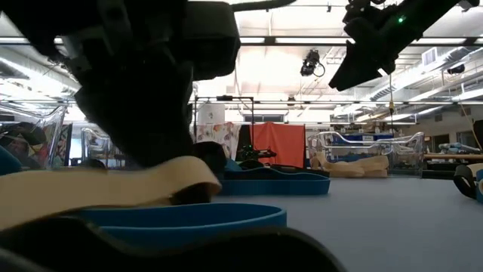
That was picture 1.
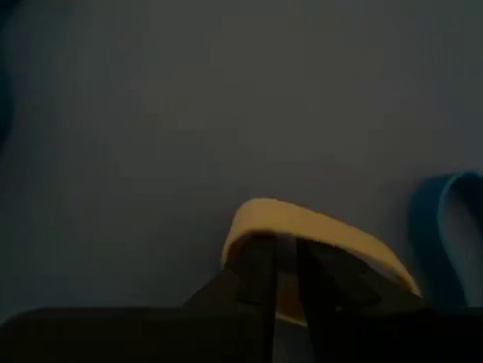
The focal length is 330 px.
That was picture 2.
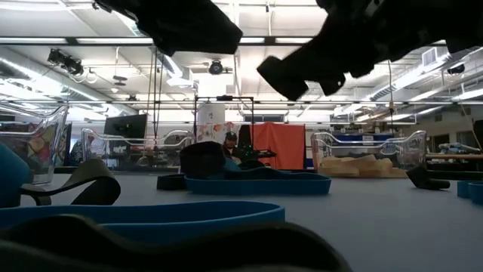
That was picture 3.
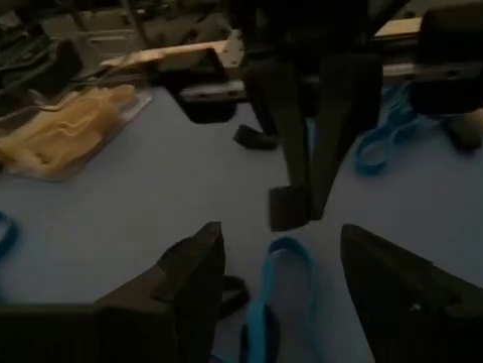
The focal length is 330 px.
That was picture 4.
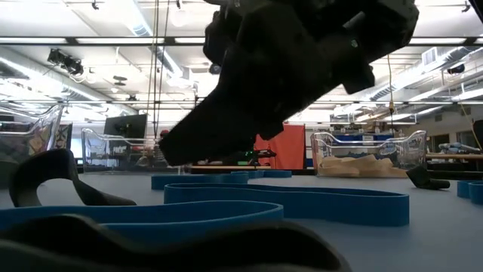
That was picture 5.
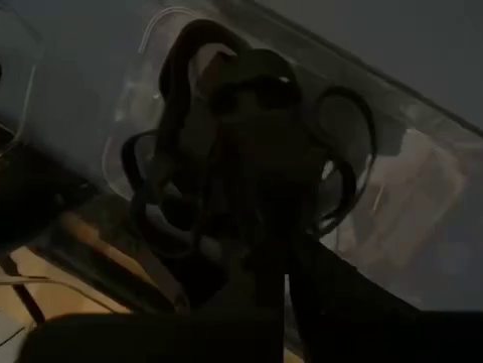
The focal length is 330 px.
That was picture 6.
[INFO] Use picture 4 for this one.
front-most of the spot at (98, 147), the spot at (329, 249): The spot at (329, 249)
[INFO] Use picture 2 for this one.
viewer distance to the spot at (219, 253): 11.0 cm
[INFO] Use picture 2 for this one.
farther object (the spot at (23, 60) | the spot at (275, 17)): The spot at (275, 17)
